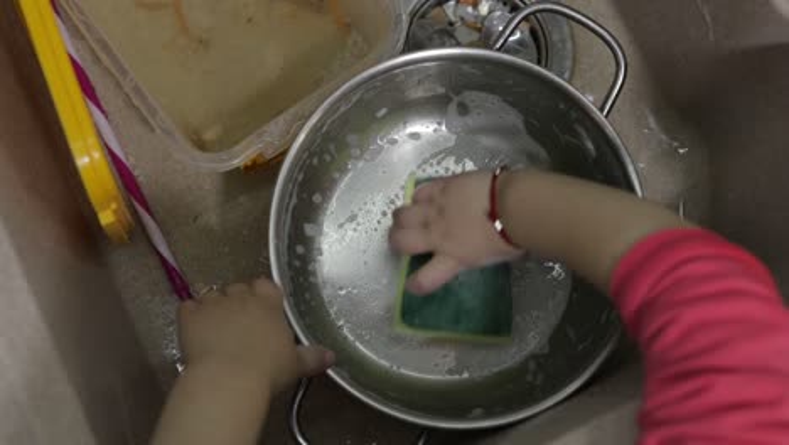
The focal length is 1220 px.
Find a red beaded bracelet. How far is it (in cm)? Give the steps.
Position in the image: (496, 209)
Opposite edges: (496, 169), (509, 245)
Size in pixels = sqrt((509 - 496)^2 + (245 - 169)^2) = 77 px
Real size: about 4.3 cm
Depth = focal length * real size / size in pixels = 1220 * 4.3 / 77 = 68.1 cm
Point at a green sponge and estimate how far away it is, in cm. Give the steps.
Position in the image: (456, 302)
Opposite edges: (400, 280), (511, 322)
Size in pixels = sqrt((511 - 400)^2 + (322 - 280)^2) = 119 px
Real size: about 7.6 cm
Depth = focal length * real size / size in pixels = 1220 * 7.6 / 119 = 77.9 cm
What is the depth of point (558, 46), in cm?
84.2
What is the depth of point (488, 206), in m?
0.680
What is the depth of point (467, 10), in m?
0.844
